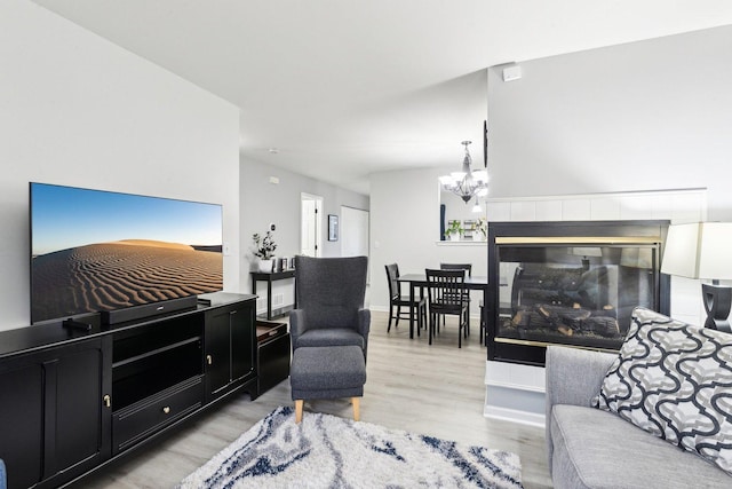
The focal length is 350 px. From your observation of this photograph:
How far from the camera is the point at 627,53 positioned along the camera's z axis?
2.25 meters

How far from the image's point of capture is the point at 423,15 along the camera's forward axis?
1971 mm

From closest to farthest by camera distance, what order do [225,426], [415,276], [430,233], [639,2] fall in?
[639,2] → [225,426] → [415,276] → [430,233]

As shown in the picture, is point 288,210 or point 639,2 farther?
point 288,210

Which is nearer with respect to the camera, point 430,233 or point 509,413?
point 509,413

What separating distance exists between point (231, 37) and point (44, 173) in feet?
4.29

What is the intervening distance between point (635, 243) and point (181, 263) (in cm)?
293

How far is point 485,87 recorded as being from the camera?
2.92 m

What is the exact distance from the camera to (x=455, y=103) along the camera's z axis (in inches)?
127

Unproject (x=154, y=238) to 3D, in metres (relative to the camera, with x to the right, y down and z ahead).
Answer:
(-1.33, -0.04, 2.23)

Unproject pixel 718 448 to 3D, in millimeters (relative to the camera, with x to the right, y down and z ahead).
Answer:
(1165, 672, 1170)

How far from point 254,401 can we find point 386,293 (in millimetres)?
3623

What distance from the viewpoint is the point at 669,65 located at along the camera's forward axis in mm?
2184

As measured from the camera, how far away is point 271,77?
273 cm

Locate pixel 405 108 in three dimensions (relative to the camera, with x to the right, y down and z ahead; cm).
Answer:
(37, -129, 336)

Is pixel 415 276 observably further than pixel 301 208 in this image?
No

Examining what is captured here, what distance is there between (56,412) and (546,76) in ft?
10.9

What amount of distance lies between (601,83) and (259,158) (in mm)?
4404

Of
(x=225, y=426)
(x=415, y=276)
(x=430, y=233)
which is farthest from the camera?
(x=430, y=233)

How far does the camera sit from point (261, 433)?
2.20 meters

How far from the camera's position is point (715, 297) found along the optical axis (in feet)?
5.61

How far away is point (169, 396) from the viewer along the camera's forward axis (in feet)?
6.77

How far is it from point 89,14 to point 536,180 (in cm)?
290
